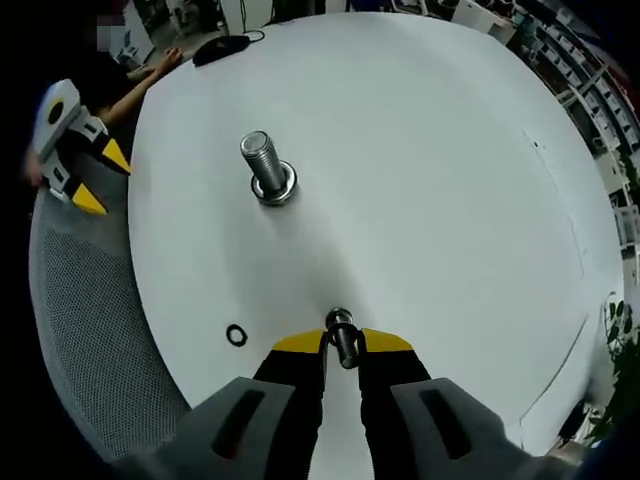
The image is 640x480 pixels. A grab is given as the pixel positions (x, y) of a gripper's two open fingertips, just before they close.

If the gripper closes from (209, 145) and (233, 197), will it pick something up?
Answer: No

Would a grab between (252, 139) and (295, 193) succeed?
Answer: Yes

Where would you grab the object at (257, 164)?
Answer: [[241, 184], [294, 155]]

